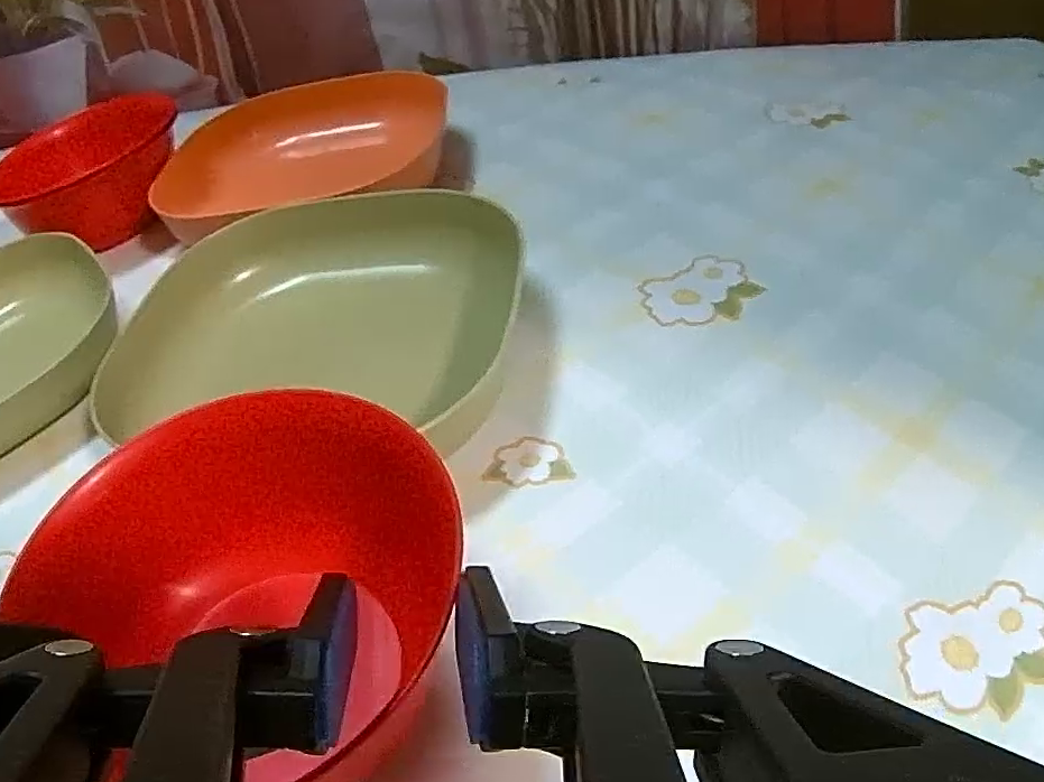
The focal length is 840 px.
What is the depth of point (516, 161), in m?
0.404
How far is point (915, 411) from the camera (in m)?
0.228
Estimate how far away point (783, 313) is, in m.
0.276
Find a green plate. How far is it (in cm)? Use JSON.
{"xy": [377, 296], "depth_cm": 32.6}
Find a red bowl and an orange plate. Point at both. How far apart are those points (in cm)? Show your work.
Red bowl: pixel (84, 195), depth ≈ 39.3 cm
Orange plate: pixel (352, 135), depth ≈ 45.7 cm
Gap across the image ≈ 14.0 cm
Depth gap = 45.7 - 39.3 = 6.4 cm
Total distance = √(gap across the image² + depth gap²) = √(14.0² + 6.4²) = 15.4 cm
